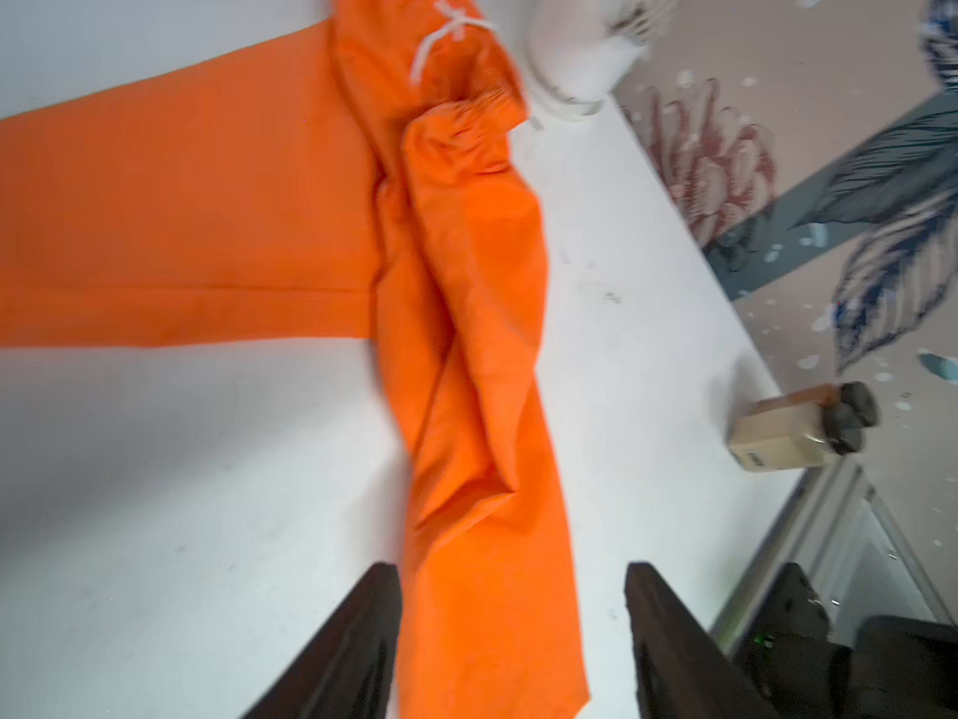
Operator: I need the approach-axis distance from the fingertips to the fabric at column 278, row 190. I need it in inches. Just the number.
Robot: 9.1
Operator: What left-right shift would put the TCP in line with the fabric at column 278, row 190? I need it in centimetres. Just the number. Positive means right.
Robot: -16.5
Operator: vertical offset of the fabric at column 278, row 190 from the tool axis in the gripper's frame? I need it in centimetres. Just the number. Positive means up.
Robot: 5.6
